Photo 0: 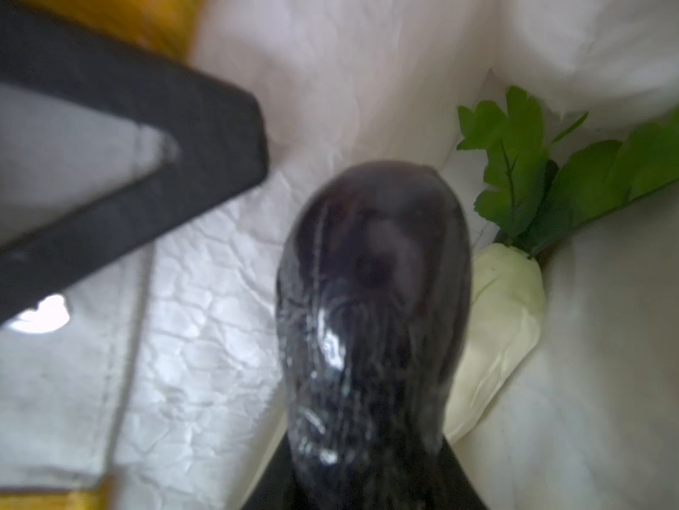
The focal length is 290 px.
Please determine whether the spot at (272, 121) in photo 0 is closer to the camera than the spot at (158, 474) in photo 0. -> Yes.
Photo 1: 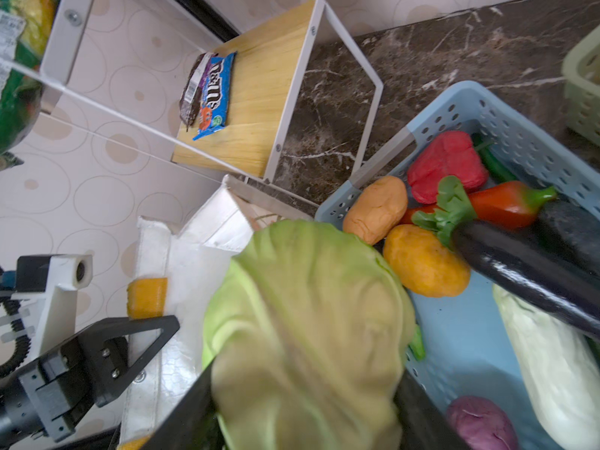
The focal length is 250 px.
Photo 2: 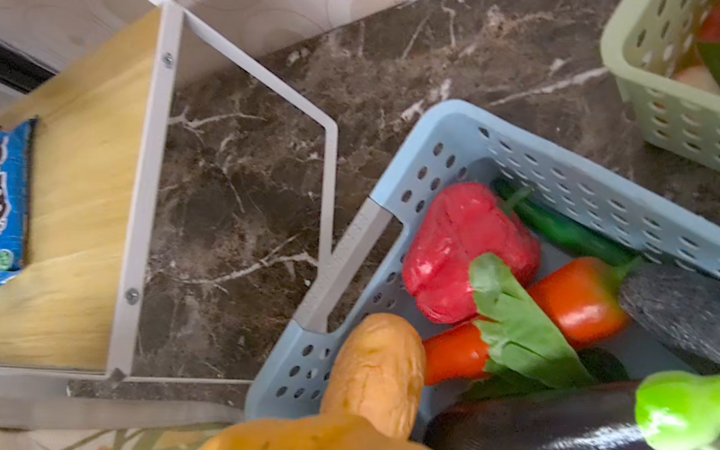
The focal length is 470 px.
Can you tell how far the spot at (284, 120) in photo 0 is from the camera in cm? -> 6.3 cm.
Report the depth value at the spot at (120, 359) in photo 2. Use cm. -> 22.5 cm.
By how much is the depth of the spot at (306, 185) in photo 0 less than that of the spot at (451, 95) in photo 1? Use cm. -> 17.0 cm.
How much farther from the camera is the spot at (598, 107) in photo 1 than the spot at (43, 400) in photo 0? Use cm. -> 11.1 cm.
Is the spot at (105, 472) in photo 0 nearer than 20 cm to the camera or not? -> Yes.
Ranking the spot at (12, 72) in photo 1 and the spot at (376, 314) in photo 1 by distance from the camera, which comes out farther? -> The spot at (12, 72) in photo 1.
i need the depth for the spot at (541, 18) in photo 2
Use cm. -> 32.8 cm.
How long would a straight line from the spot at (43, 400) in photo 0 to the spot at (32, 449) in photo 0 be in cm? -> 1.9 cm.
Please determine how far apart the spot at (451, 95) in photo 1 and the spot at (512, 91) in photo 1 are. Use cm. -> 10.3 cm.
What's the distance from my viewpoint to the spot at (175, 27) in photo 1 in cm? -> 55.4 cm.
